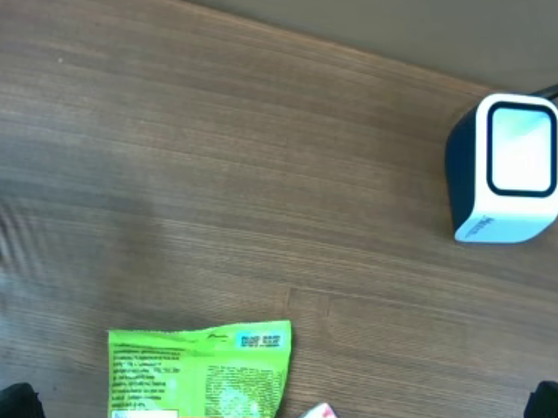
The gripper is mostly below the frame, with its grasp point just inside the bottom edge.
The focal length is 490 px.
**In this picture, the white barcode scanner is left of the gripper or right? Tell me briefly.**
The white barcode scanner? right.

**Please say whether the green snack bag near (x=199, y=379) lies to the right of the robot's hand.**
No

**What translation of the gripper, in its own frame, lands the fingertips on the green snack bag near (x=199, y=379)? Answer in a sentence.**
It's 2.5 inches left, 7.2 inches down and 8.2 inches forward.

